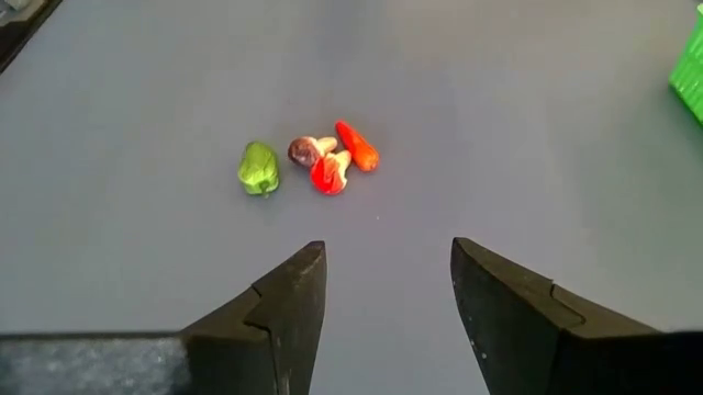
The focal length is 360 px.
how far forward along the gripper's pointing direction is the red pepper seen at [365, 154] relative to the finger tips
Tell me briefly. 15.1 centimeters or so.
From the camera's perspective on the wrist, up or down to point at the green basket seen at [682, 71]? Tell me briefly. Direction: up.
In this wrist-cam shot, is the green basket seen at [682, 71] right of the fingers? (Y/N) Y
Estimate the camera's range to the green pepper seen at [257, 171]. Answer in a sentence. It's 24.0 centimeters away.
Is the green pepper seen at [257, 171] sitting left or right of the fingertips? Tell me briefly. Hmm, left.
